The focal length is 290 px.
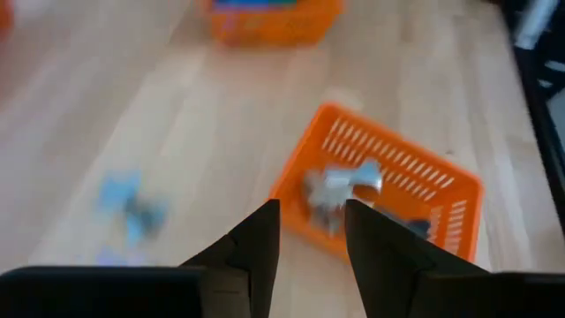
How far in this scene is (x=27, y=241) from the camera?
21.1cm

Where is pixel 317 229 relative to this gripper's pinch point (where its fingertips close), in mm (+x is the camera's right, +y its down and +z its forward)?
(15, 33, 114)

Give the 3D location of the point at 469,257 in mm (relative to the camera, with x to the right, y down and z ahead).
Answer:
(134, 70, 207)

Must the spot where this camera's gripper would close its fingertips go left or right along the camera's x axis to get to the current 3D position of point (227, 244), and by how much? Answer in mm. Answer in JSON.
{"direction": "left", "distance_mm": 24}

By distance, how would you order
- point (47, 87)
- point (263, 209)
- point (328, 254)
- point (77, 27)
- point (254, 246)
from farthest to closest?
point (77, 27) → point (47, 87) → point (328, 254) → point (263, 209) → point (254, 246)

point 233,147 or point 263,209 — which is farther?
point 233,147

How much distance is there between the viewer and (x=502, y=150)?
342 millimetres

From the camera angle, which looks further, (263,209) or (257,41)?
(257,41)

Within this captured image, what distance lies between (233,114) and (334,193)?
0.137 m

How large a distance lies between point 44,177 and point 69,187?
0.022 meters

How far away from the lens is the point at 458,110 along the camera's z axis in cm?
35.9

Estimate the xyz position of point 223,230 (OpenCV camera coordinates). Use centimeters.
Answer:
(-5.2, 5.8, 24.1)

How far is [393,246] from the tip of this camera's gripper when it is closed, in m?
0.044

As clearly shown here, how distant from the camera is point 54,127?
254 millimetres

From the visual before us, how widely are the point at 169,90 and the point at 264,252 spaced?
0.887 ft

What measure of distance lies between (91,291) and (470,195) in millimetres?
272

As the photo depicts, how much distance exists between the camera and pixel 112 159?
0.824ft

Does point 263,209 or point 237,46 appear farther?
point 237,46

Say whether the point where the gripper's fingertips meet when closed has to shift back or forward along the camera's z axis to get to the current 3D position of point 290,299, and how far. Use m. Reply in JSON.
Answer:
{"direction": "forward", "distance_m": 0.116}

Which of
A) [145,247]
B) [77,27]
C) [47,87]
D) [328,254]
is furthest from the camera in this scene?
[77,27]

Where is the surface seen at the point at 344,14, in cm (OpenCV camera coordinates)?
(8.6, -21.2, 40.9)

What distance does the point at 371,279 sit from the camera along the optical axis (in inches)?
3.14

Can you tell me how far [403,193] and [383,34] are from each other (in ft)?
0.806

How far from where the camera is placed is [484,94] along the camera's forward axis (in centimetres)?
38.3

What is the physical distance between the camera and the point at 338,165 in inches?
11.31

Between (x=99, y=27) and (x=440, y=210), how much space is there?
1.333ft

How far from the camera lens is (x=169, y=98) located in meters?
0.291
